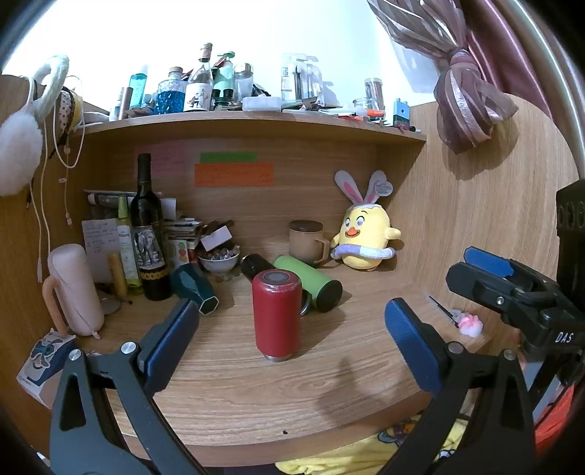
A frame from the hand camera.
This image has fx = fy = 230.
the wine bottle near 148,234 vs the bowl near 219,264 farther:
bowl
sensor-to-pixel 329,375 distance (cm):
25
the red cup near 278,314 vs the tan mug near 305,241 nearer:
red cup
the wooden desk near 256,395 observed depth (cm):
22
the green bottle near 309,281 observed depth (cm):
41
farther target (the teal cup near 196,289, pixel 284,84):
pixel 284,84
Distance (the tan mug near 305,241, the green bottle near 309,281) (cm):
16
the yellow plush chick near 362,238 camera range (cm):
53
